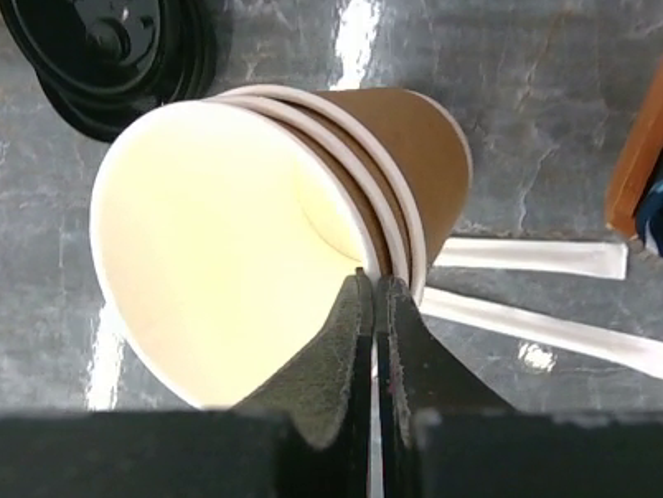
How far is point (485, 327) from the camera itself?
286mm

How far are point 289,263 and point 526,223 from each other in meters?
0.110

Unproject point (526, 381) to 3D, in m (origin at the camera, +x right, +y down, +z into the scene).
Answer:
(0.089, 0.060, 0.291)

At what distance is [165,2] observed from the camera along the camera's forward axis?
9.54 inches

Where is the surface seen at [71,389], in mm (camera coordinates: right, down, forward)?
(-160, 87, 421)

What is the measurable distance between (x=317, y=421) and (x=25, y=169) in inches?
13.73

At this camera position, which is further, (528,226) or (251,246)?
(528,226)

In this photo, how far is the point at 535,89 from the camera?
245 millimetres

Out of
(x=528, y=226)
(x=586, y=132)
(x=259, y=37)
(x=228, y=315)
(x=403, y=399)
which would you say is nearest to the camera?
(x=403, y=399)

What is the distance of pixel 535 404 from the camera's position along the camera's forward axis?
29.3cm

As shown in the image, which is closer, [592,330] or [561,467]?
[561,467]

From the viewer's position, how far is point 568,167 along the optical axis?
25.0 cm

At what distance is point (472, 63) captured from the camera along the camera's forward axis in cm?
25.2

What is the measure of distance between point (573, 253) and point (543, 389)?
0.068 meters

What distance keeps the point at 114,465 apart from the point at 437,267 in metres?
0.262

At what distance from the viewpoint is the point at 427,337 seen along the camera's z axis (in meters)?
0.105

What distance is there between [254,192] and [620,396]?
0.607 ft

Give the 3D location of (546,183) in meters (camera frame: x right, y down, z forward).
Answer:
(0.088, -0.027, 0.256)

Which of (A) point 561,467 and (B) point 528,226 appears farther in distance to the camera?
(B) point 528,226

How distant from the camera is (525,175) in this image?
259mm

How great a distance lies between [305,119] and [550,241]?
151 mm

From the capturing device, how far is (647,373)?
26.5cm

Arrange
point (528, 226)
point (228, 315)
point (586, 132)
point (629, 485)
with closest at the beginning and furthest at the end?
1. point (629, 485)
2. point (228, 315)
3. point (586, 132)
4. point (528, 226)
